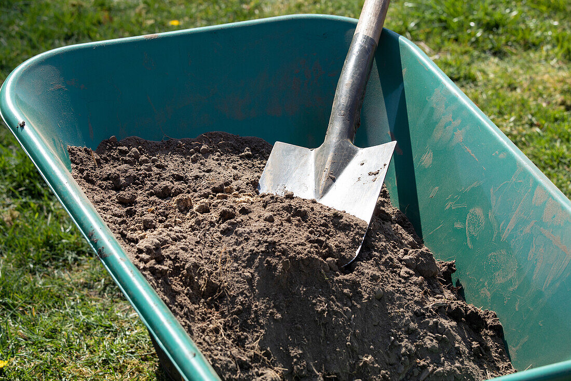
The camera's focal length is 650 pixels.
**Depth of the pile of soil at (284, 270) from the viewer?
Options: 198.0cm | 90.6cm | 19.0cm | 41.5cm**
90.6cm

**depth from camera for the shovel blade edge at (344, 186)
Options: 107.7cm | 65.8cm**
107.7cm

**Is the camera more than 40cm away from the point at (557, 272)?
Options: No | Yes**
Yes

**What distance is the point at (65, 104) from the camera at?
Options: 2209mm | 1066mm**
1066mm

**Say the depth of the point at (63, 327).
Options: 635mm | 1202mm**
1202mm

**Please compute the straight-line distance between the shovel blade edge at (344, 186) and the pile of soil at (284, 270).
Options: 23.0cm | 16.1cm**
23.0cm

